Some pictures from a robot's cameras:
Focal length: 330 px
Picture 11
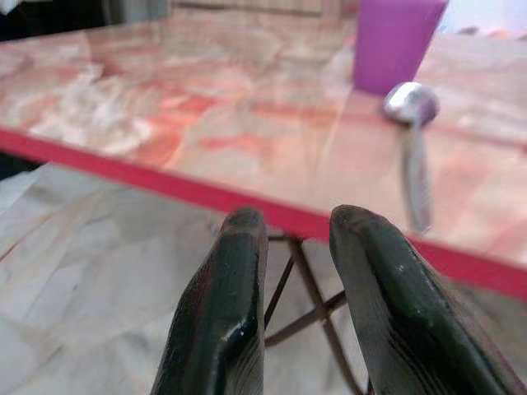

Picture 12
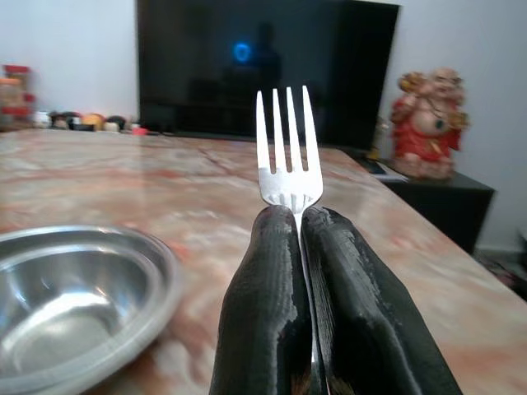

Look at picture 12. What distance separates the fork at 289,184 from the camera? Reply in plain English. Seen from the camera, the fork at 289,184 lies at a depth of 124mm.
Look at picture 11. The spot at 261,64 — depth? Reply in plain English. The camera depth at the spot at 261,64 is 383mm.
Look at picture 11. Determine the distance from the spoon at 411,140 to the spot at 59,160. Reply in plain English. A string stretched from the spoon at 411,140 to the spot at 59,160 would measure 235mm.
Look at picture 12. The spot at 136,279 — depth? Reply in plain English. The range from the camera to the spot at 136,279 is 236mm.
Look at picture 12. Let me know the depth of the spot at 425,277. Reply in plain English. The distance from the camera to the spot at 425,277 comes out to 340mm.
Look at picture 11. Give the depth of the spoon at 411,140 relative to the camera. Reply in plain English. The spoon at 411,140 lies at roughly 225mm from the camera.
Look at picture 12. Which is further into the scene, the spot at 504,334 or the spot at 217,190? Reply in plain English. Of the spot at 504,334 and the spot at 217,190, the camera is farther from the spot at 217,190.
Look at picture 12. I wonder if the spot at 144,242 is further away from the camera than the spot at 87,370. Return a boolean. true
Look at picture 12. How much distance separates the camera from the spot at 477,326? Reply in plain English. The spot at 477,326 sits 275mm from the camera.
